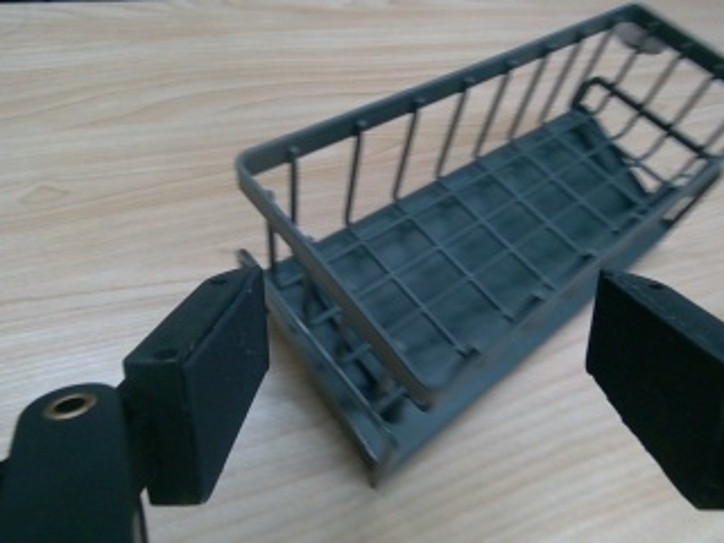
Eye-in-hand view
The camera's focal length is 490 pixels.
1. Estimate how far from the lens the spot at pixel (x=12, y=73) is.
The z-distance from the camera to the spot at pixel (x=12, y=73) is 30.2 centimetres.
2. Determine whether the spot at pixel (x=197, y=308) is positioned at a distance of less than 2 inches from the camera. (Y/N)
N
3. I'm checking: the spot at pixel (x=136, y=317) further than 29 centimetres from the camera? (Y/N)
N
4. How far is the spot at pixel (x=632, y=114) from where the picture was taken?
The depth of the spot at pixel (x=632, y=114) is 36.4 centimetres.
